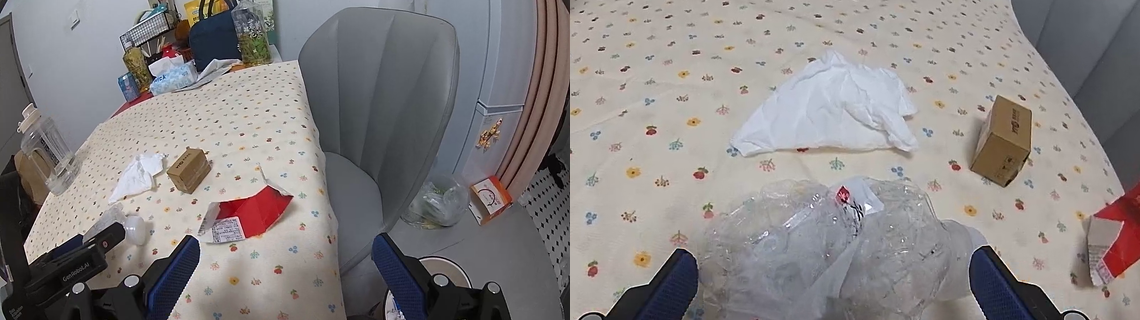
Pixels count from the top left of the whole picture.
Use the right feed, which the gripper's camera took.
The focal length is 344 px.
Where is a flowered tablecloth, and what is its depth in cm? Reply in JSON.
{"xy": [610, 111], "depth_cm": 18.4}
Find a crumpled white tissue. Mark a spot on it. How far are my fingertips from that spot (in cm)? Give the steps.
Where the fingertips would meet: pixel (830, 244), depth ≈ 13.1 cm
Crumpled white tissue: pixel (832, 114), depth ≈ 18.7 cm
Ahead = object depth − fingertip depth = 18.7 − 13.1 = 5.6 cm
Right of the fingertips ≈ 0.1 cm
Down from the fingertips ≈ -5.7 cm
Total distance = √(ahead² + right² + down²) = √(5.6² + 0.1² + (-5.7)²) = 8.0 cm
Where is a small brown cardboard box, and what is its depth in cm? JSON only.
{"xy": [1003, 148], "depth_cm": 17.1}
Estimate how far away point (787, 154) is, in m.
0.18
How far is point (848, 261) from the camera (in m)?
0.10
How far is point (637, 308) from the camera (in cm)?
7.1
